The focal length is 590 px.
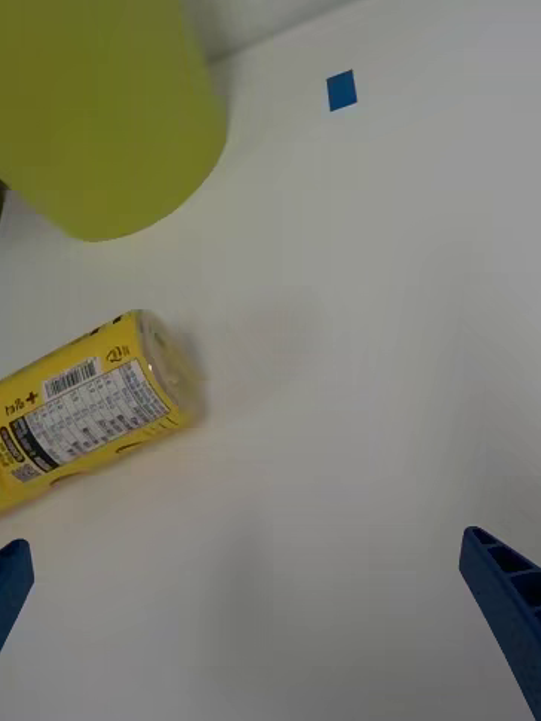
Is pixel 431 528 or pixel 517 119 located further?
pixel 517 119

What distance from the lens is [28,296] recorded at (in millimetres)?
419

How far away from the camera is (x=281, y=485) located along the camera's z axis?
274mm

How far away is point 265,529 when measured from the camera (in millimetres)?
265

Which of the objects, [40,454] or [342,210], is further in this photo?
[342,210]

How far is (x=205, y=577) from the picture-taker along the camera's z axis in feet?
0.86

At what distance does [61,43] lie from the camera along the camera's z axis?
29.9 cm

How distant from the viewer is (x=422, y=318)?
0.965ft

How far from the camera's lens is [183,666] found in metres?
0.24

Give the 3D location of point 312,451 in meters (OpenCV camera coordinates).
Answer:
(0.020, 0.043, 0.278)

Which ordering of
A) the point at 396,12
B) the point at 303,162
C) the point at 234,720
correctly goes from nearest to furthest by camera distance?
the point at 234,720, the point at 303,162, the point at 396,12

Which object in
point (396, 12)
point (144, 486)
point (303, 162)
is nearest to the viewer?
point (144, 486)

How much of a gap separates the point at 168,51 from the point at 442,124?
17.0cm

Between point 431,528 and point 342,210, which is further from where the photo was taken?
point 342,210

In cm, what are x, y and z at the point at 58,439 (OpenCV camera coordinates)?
(-10.1, 3.8, 27.3)

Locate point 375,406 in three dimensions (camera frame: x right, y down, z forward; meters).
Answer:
(0.049, 0.022, 0.278)

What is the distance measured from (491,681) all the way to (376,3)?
45.3 centimetres

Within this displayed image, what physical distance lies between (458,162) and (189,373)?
0.19m

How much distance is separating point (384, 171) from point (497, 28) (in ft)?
0.42

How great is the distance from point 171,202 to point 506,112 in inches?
8.45

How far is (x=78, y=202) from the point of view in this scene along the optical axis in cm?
38.1

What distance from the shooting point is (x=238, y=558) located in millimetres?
263

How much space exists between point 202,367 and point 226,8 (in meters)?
0.31
